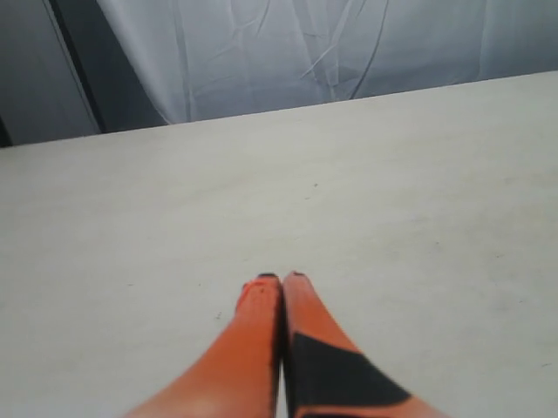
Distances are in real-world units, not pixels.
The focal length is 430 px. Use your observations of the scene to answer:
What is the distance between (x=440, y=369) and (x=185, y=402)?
0.27m

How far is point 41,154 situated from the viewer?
2.134ft

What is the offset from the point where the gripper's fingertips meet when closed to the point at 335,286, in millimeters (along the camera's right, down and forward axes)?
(46, 48, 234)

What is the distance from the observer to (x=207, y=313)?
347mm

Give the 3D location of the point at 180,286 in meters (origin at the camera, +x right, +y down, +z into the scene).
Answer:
(-0.085, 0.085, 0.377)

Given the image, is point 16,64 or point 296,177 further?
point 16,64

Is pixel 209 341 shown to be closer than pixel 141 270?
Yes

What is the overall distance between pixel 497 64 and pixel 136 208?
26.06 inches

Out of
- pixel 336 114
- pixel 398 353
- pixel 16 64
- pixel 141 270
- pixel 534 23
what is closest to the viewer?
pixel 398 353

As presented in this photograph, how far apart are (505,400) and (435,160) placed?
29.1 cm

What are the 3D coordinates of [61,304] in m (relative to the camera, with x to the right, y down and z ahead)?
(-0.189, 0.100, 0.379)

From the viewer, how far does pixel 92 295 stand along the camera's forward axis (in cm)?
38.2

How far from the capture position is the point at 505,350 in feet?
0.95

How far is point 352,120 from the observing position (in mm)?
617

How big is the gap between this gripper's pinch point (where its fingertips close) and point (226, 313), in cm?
23.8

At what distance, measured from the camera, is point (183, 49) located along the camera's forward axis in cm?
72.1

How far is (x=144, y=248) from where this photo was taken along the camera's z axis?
42.8 cm

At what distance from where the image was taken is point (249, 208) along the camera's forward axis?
1.519 feet

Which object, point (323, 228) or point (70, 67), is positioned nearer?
point (323, 228)

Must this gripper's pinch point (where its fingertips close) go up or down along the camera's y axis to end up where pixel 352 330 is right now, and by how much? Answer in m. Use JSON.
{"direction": "down", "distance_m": 0.072}

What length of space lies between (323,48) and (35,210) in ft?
1.66

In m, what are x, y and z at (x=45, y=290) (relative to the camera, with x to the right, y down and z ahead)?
(-0.212, 0.092, 0.396)

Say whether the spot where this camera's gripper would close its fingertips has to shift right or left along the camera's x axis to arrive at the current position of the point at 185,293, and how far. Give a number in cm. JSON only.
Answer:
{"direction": "left", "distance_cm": 8.1}

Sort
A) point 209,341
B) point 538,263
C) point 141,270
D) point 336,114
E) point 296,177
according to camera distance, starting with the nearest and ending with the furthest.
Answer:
point 209,341, point 538,263, point 141,270, point 296,177, point 336,114

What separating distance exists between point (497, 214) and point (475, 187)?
0.05 metres

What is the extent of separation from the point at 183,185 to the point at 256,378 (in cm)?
46.8

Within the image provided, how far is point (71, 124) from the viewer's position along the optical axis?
1080 millimetres
